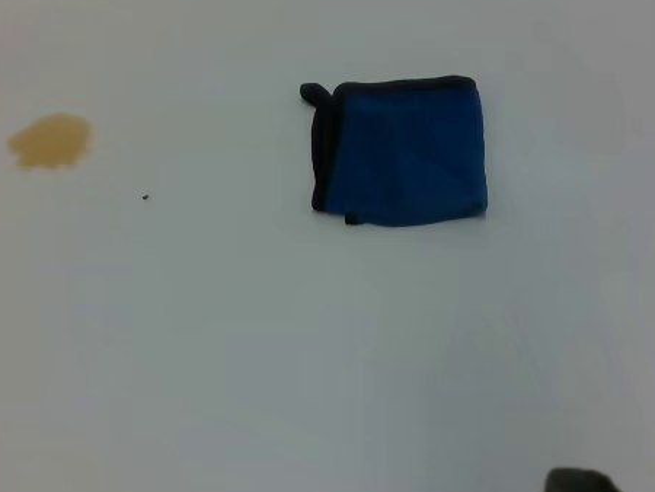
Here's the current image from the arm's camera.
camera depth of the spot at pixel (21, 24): 678mm
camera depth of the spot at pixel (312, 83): 637mm
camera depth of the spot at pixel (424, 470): 488mm
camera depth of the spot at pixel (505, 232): 570mm
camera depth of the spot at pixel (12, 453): 499mm
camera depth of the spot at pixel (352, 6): 680mm
